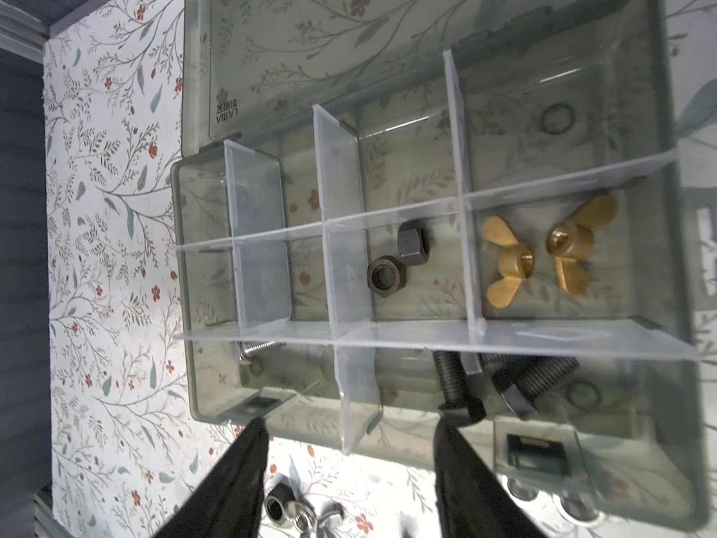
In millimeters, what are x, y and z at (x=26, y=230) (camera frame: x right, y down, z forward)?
(-561, -62, 491)

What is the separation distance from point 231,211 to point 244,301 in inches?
2.27

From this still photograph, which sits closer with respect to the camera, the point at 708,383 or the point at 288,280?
the point at 708,383

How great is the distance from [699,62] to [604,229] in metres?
0.08

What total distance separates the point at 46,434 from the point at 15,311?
0.22 m

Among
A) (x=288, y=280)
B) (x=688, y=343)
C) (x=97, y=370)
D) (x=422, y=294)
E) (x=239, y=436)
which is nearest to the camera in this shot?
(x=239, y=436)

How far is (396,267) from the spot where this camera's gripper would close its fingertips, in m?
0.12

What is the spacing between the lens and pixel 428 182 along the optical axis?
0.20 m

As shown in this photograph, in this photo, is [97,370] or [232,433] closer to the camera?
[232,433]

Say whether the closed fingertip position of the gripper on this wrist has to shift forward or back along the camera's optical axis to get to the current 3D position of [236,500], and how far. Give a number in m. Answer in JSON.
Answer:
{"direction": "back", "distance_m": 0.027}

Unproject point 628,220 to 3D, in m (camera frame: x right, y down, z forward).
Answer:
(0.132, -0.023, 0.151)

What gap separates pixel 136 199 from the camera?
0.35 metres

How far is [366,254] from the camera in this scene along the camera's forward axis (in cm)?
21.7

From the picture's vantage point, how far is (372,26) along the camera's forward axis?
210 millimetres

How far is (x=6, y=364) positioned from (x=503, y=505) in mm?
750

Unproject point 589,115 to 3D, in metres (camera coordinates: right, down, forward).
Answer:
(0.121, -0.076, 0.160)

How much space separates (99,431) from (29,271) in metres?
0.30

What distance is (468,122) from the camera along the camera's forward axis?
0.18 m

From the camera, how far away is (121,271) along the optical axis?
1.209 feet

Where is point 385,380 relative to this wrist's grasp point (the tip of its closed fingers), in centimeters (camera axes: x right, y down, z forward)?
(2.2, 2.6, 12.4)

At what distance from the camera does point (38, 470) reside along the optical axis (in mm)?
534

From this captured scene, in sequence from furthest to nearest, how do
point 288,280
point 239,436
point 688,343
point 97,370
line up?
point 97,370
point 288,280
point 688,343
point 239,436

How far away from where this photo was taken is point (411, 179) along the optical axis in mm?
204

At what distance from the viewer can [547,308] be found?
17.3 centimetres

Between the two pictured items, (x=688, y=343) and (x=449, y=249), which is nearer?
(x=688, y=343)

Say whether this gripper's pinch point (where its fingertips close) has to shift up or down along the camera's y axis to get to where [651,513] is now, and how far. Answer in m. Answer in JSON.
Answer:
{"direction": "down", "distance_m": 0.041}

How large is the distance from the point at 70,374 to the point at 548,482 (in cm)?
60.2
